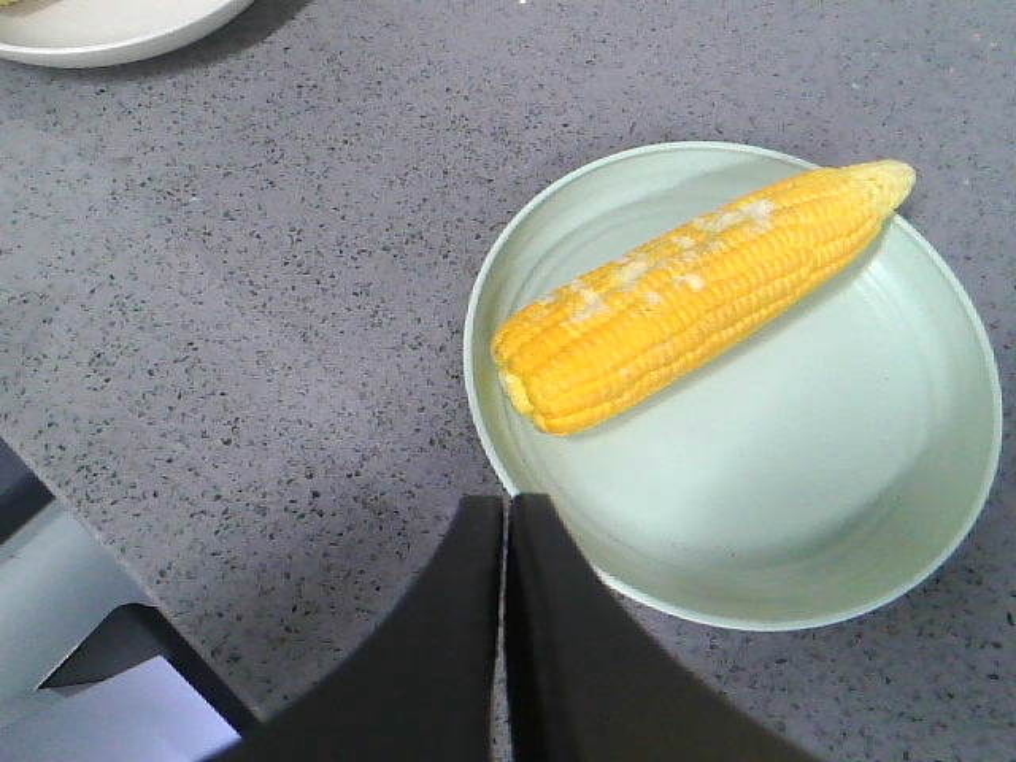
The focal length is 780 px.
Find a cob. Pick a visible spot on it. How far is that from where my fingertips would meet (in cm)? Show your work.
Where the fingertips would meet: at (511, 551), depth ≈ 12.0 cm
Cob: at (699, 294), depth ≈ 27.0 cm
Forward = object depth - fingertip depth = 27.0 - 12.0 = 15.0 cm
Right of the fingertips ≈ 6.4 cm
Down from the fingertips ≈ -5.1 cm
Total distance = √(forward² + right² + down²) = √(15.0² + 6.4² + (-5.1)²) = 17.1 cm
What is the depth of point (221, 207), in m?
0.334
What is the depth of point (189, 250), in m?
0.324
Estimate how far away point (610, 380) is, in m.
0.263
